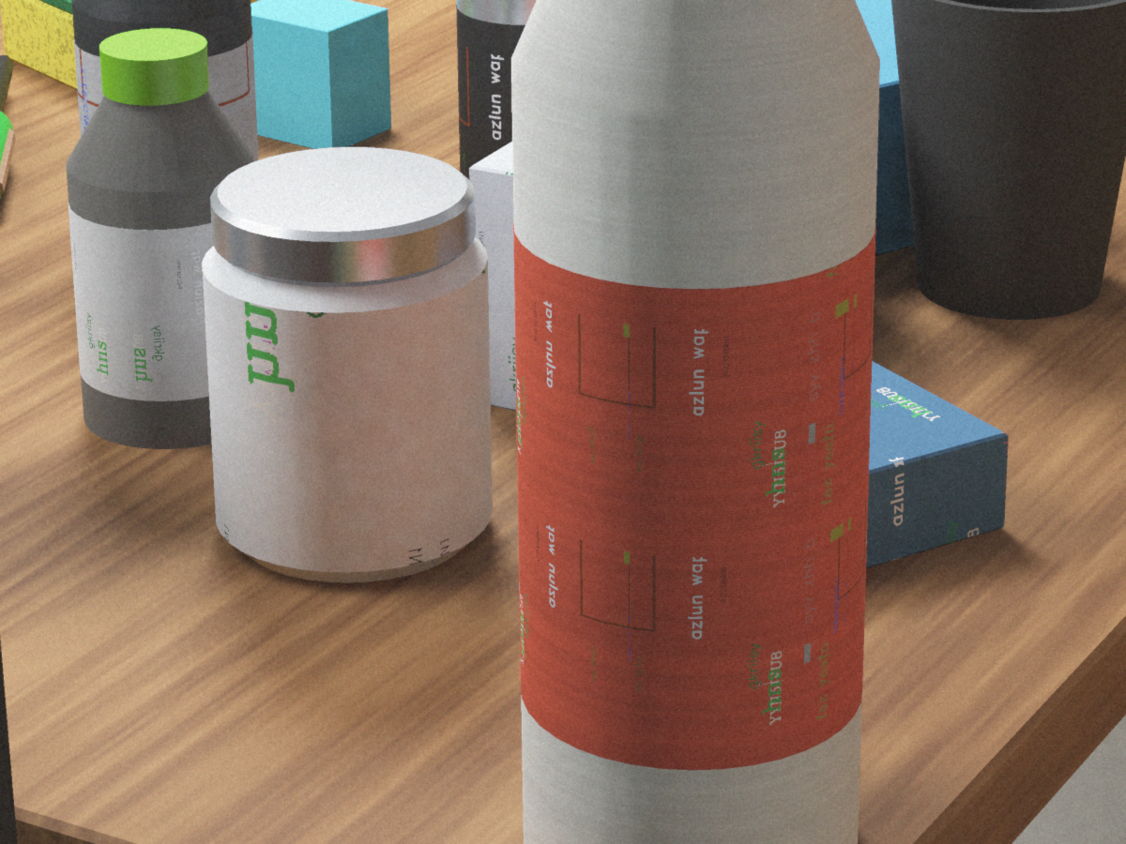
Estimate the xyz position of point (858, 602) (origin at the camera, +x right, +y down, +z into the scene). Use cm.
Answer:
(6.4, 3.9, 75.2)

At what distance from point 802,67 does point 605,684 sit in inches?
5.54

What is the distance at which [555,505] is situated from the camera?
28.83 inches

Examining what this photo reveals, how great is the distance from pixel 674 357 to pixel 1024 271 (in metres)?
0.389

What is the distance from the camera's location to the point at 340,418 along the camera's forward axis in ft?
2.923

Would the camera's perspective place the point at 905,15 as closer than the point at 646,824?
No

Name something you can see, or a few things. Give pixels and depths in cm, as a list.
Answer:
- block [321,71]: 122.1 cm
- bottle [147,238]: 97.1 cm

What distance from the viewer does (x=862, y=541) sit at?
750 millimetres

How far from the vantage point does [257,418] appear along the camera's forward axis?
2.949ft

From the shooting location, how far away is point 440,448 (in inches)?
35.62

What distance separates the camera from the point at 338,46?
1219 millimetres

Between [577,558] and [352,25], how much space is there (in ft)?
1.722

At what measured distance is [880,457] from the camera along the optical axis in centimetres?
91.8

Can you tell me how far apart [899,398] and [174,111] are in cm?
21.6

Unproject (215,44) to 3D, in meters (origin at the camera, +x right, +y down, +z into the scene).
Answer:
(-0.109, -0.118, 1.088)

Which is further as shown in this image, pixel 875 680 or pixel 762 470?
pixel 875 680

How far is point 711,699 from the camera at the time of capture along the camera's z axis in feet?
2.411

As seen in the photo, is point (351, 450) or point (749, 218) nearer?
point (749, 218)
